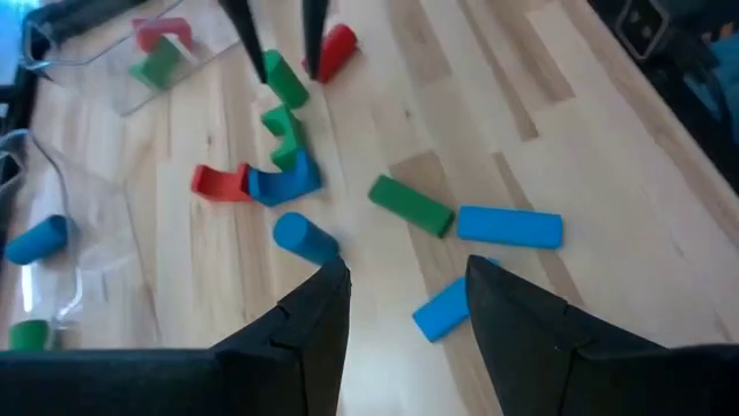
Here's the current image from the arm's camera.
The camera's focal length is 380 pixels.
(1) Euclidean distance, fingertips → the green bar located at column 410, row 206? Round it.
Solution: Roughly 21 cm.
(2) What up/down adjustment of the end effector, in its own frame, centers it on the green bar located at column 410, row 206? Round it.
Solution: 5 cm down.
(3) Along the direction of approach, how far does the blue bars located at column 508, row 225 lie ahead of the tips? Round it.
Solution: 17 cm.
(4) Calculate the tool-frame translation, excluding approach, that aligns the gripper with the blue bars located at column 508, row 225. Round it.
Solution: 9 cm right; 5 cm down.
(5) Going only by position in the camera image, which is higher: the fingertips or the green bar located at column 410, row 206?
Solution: The green bar located at column 410, row 206.
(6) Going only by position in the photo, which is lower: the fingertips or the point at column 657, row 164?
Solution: The fingertips.
